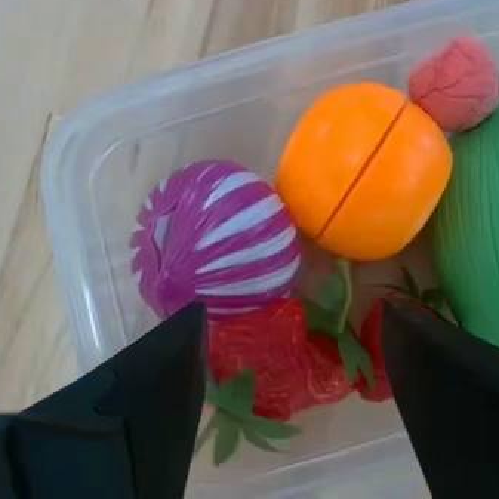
<question>If I pad the canvas so the tupperware at (132, 119) ends up centred, which side needs the extra padding, right or left?</question>
<answer>left</answer>
<question>Starting at the red strawberry at (376, 394) in the picture, which horizontal direction leads away from the tupperware at (132, 119), right or left?</question>
<answer>right</answer>
<question>Ranking the objects by how close they appear to the image's bottom edge, closest first, does the red strawberry at (376, 394) rank above the tupperware at (132, 119)?</question>
<answer>yes</answer>
